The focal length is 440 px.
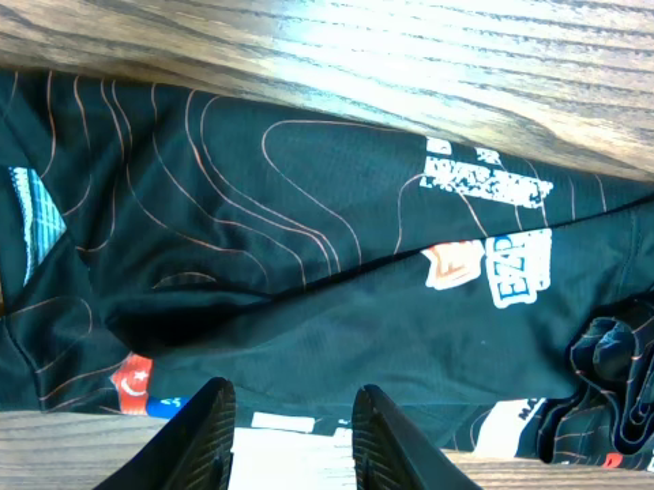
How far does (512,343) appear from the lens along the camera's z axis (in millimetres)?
205

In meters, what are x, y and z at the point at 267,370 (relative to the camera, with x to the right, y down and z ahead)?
(-0.027, 0.056, 0.195)

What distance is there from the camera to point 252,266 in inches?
7.01

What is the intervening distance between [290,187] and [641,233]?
0.14 metres

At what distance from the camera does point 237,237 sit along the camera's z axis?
16.9 cm

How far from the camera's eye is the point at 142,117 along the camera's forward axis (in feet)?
0.48

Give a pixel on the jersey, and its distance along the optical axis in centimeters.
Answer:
(269,245), 17.5 centimeters

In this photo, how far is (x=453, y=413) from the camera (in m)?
0.24

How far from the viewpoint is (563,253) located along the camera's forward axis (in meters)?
0.19

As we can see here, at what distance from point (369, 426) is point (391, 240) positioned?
110mm

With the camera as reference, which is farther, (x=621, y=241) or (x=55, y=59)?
(x=621, y=241)

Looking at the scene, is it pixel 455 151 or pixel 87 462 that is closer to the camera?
pixel 455 151

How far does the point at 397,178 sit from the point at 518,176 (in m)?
0.05

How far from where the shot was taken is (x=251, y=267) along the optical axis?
17.8 cm

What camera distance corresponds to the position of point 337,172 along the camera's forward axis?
0.522ft

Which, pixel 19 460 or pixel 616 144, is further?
pixel 19 460

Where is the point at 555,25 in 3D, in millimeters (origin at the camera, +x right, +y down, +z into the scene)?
(83, -80, 166)

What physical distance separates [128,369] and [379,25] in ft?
0.58
